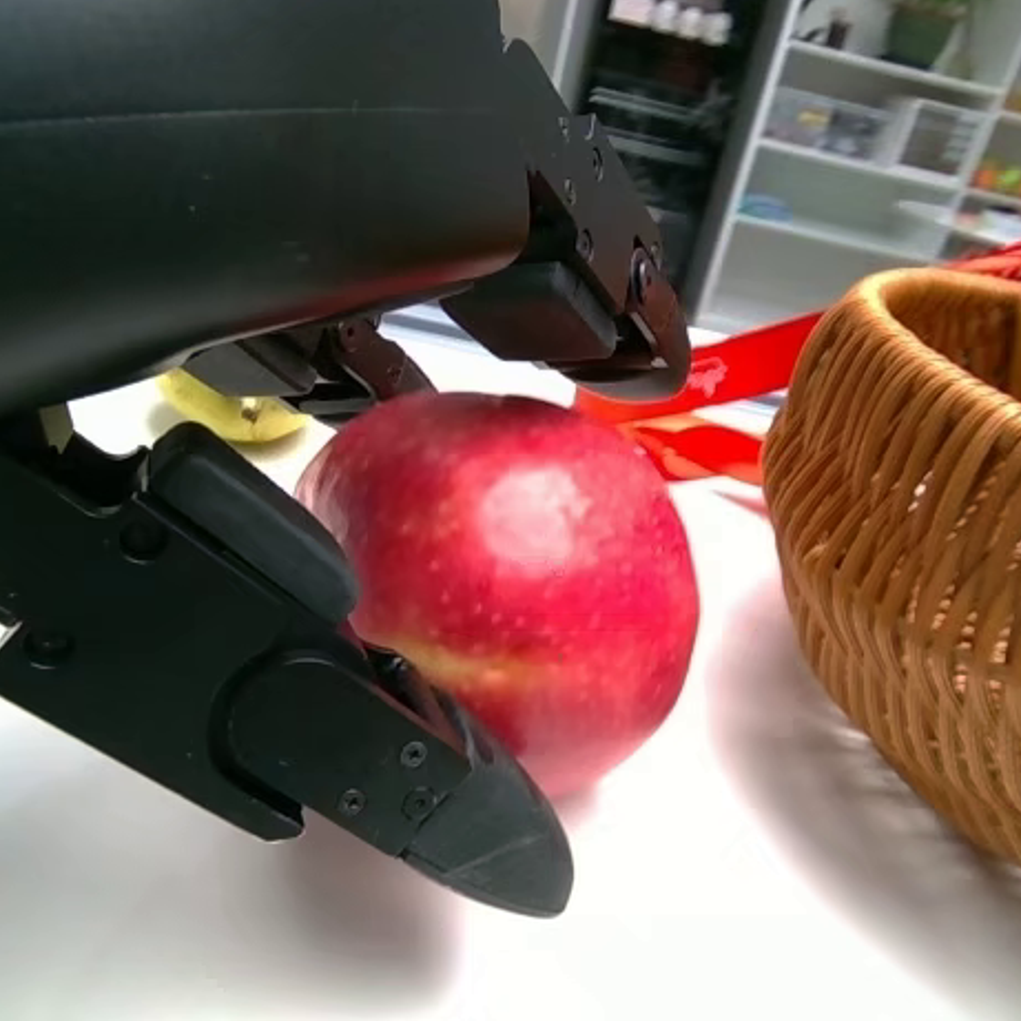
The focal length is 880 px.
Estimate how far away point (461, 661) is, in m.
0.121
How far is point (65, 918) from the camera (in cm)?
13.0
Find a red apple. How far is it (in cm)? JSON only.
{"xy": [532, 557], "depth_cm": 12.4}
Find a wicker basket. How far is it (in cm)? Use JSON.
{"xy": [997, 534], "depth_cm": 13.5}
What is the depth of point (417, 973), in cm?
13.2
